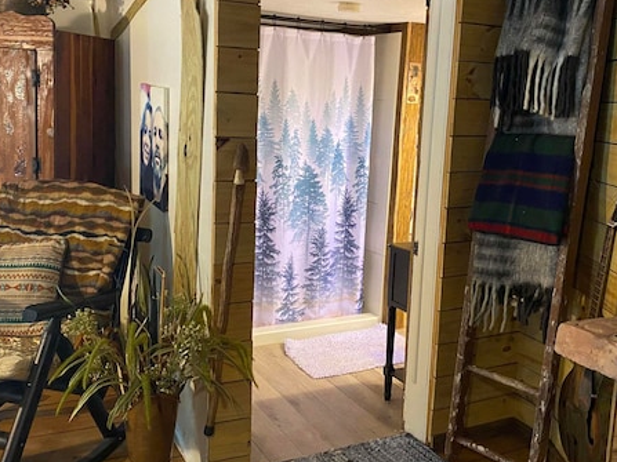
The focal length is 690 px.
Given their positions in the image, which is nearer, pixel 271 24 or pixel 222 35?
pixel 222 35

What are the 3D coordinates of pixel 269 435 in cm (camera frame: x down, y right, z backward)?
(86, -16, -293)

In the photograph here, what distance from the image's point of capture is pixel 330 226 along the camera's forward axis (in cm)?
423

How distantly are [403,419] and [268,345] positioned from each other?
4.01 feet

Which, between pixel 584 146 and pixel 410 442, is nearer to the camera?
pixel 584 146

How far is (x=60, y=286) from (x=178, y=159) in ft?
2.63

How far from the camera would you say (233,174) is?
87.5 inches

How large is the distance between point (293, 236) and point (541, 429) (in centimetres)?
206

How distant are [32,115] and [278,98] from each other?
130 centimetres

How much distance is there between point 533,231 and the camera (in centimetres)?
235

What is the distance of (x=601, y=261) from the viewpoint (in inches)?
87.9

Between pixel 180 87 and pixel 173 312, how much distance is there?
822 mm

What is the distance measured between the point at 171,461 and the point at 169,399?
580mm

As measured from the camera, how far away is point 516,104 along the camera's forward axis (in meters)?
2.40

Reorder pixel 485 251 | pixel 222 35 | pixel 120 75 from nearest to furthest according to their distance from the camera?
1. pixel 222 35
2. pixel 485 251
3. pixel 120 75

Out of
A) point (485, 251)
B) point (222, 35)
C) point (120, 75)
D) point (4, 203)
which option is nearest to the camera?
point (222, 35)

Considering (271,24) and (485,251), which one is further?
(271,24)

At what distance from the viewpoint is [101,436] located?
283 centimetres

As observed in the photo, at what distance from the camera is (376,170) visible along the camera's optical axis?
167 inches

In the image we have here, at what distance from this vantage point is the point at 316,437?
2904 millimetres

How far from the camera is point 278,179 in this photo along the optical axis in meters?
4.00

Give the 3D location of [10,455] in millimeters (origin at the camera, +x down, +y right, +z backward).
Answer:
(722, -957, -2278)

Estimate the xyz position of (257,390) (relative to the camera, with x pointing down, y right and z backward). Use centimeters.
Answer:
(77, -24, -336)
